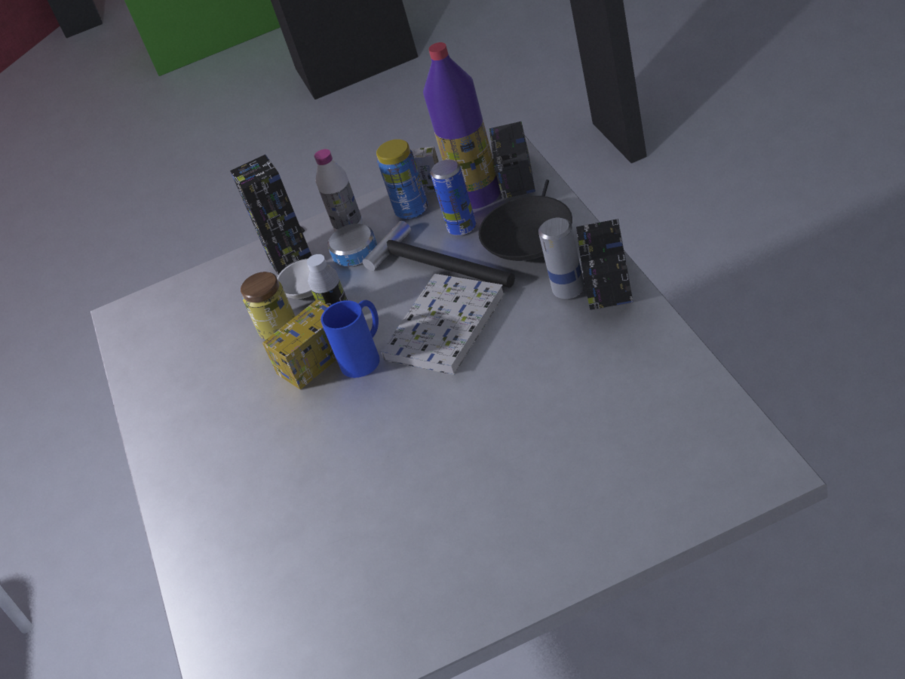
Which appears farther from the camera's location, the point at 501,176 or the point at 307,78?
the point at 307,78

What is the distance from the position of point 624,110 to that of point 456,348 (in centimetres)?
168.0

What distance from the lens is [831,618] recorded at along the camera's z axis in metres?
2.393

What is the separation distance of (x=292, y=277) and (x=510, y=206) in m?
0.407

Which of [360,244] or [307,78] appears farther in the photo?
[307,78]

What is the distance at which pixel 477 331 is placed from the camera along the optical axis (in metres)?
2.003

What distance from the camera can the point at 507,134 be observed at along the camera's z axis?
226.6cm

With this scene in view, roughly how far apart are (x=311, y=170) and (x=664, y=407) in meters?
2.334

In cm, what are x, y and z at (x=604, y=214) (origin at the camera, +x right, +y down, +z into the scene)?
(41.9, -34.4, 343.2)

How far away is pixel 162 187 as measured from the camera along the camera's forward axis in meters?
4.057

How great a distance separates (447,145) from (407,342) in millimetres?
384

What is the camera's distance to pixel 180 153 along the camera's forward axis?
4.184 meters

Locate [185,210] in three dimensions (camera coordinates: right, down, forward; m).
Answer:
(-0.844, -0.406, 3.927)

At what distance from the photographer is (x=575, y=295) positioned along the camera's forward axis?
201.2 centimetres

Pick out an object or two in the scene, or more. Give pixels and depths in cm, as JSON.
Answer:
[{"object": "box", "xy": [301, 347], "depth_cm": 197.7}, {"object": "can", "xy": [351, 244], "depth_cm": 220.1}]

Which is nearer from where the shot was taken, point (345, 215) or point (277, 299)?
point (277, 299)

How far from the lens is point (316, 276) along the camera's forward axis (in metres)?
2.048

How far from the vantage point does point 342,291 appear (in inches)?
82.20
